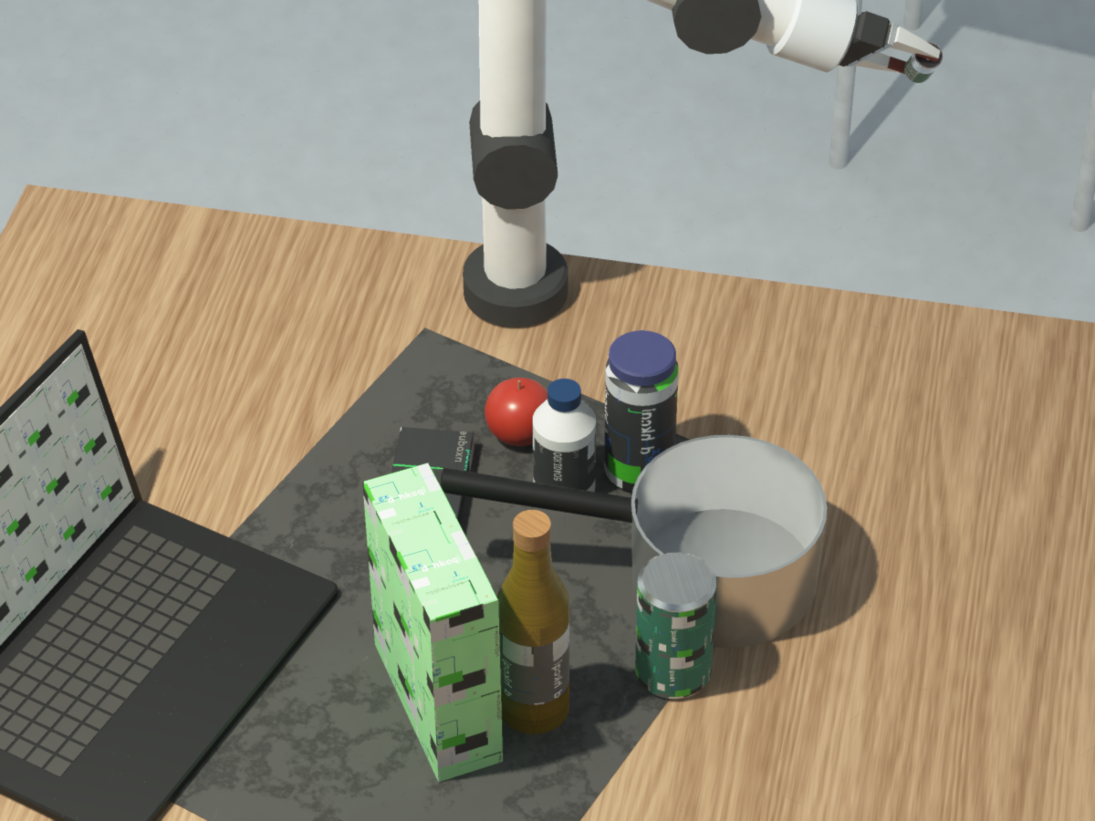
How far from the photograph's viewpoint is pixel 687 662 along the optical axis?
229.2 cm

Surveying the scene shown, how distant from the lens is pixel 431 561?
2.164m

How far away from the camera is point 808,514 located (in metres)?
2.414

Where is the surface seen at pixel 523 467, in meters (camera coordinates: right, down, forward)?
(-0.022, 0.053, 2.525)

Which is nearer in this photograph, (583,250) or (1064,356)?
(1064,356)

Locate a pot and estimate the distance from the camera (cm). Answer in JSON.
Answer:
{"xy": [708, 519], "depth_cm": 247.2}

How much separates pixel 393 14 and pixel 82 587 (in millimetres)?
2205

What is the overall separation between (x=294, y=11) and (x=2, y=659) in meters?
2.283

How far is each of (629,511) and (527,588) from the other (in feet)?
0.655

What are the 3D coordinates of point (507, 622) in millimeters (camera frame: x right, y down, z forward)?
(-32, 173, 2212)

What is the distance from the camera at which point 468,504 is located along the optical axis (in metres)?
2.492

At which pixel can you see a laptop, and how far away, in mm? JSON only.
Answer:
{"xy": [119, 613], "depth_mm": 2384}

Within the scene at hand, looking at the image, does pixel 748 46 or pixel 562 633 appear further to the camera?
pixel 748 46

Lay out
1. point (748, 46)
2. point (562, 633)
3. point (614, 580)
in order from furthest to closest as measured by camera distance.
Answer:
point (748, 46) > point (614, 580) > point (562, 633)

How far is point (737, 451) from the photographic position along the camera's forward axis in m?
2.429

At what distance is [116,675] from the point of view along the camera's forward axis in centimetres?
233.5

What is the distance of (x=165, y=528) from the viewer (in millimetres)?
2456

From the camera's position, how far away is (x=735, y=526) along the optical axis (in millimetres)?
2465

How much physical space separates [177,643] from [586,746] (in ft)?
1.213
